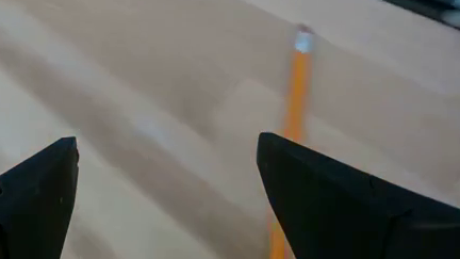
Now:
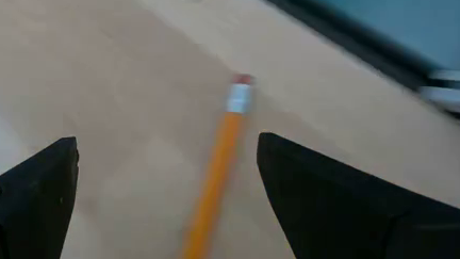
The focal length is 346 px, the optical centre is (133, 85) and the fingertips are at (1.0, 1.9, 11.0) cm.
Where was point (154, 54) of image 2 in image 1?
[231, 20]
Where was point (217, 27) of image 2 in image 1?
out of view
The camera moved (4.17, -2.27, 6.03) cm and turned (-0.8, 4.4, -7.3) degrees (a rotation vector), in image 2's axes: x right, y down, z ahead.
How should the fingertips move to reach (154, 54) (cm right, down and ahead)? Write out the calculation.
Match in image 1: (231, 20)
Lens distortion: small
With the camera's turn undone = (231, 20) rotated by (0.8, -4.4, 7.3) degrees = (211, 27)
Disparity in x = 211 - 154 = 57 px
Pixels from centre = 211 - 133 = 78 px
Depth = (focal length * move right - pixels from centre * move ahead) / disparity = (346 * 4.17 - 78 * 6.03) / 57 = (1442.82 - 470.34) / 57 = 972.48 / 57 = 17.1 cm
Right of the camera = (x - centre x) * depth / focal length = (154 - 133) * 17.1 / 346 = 1.0 cm
Down from the camera = (y - centre y) * depth / focal length = (54 - 85) * 17.1 / 346 = -1.5 cm
From the fingertips = (right, down, depth) - fingertips = (1.0, -1.5, 17.1) - (1.0, 1.9, 11.0) = (0.0, -3.4, 6.1) cm
Between the fingers? no
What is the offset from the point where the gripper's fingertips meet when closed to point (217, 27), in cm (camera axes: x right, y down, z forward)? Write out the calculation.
Match in image 1: out of view, so can't triangulate
Estimated depth: about 17.8 cm
Right of the camera = (x - centre x) * depth / focal length = (217 - 133) * 17.8 / 346 = 4.3 cm
Down from the camera = (y - centre y) * depth / focal length = (27 - 85) * 17.8 / 346 = -3.0 cm
From the fingertips = (right, down, depth) - fingertips = (4.3, -3.0, 17.8) - (1.0, 1.9, 11.0) = (3.3, -4.9, 6.8) cm
Between the fingers? no
